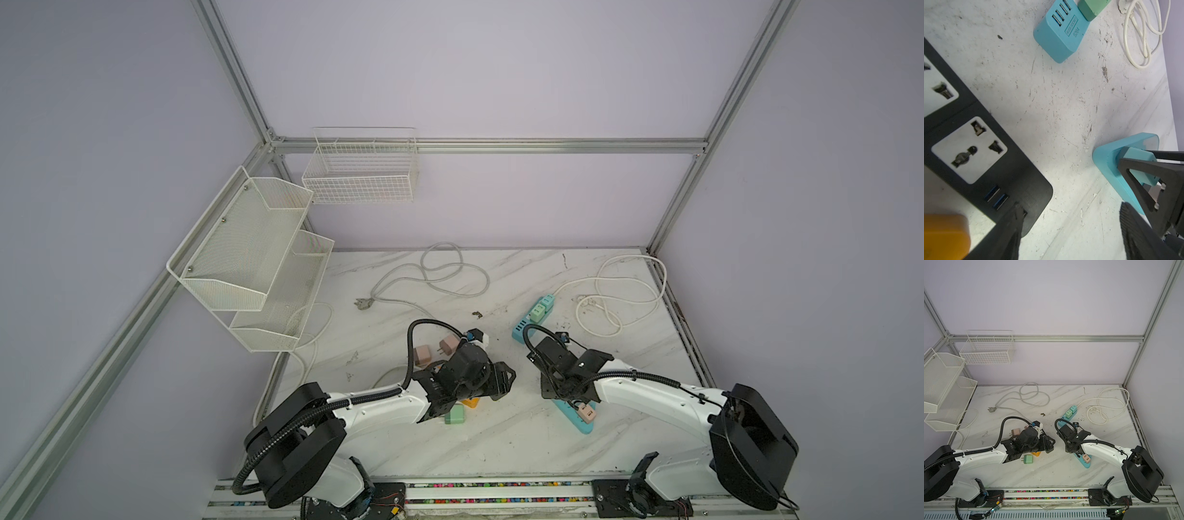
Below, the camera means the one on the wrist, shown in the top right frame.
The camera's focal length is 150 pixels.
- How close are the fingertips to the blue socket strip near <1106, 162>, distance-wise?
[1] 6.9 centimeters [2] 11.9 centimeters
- [2]
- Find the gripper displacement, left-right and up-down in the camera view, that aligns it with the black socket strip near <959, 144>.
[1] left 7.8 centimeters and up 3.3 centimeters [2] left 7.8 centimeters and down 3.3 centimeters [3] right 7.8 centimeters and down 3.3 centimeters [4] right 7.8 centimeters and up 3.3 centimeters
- [1]
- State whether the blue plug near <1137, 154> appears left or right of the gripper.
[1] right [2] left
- [1]
